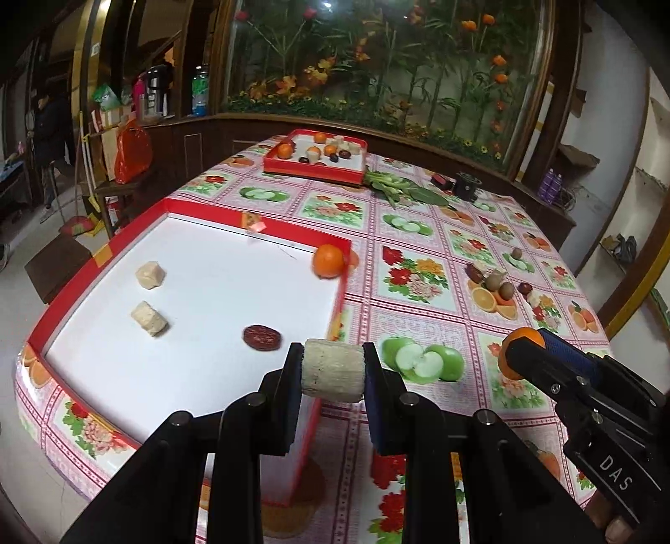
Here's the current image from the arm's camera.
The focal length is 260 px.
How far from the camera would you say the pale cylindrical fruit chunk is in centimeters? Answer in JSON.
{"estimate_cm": 10.5}
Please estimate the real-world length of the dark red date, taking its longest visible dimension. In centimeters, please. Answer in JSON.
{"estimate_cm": 2.9}
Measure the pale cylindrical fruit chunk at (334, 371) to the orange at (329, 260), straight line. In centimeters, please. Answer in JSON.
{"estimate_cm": 14.6}
